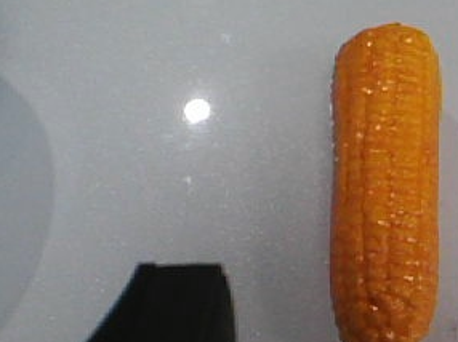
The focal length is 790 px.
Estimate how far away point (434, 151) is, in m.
0.297
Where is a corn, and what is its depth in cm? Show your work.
Pixel: (386, 90)
Endpoints: (334, 202), (438, 203)
Size in the image = sqrt((438 - 334)**2 + (203 - 202)**2) = 104 px
True size ~ 3.8 cm
Depth = focal length * true size / size in the image = 790 * 3.8 / 104 = 28.9 cm
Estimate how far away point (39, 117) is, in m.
0.348
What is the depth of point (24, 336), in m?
0.300
